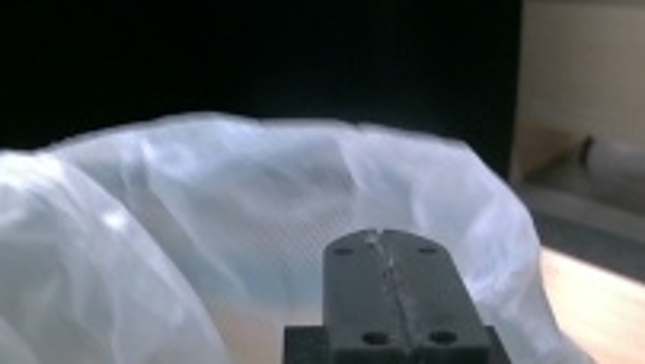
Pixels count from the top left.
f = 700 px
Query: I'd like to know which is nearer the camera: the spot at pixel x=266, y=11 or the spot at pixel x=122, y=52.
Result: The spot at pixel x=122, y=52.
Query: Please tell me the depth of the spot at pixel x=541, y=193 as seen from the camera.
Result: Around 2.17m.
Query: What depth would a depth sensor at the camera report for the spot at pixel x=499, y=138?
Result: Around 1.67m.
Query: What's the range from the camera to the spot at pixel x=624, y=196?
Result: Around 2.08m.
